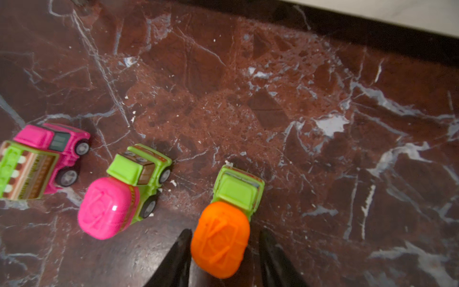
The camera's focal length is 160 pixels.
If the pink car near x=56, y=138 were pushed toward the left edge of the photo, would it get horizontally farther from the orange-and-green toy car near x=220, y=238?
Yes.
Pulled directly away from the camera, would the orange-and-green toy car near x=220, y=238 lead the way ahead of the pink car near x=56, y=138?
No.
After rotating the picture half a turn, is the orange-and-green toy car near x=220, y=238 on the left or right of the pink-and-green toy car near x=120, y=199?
Left.
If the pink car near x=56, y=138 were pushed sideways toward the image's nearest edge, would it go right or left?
Left.
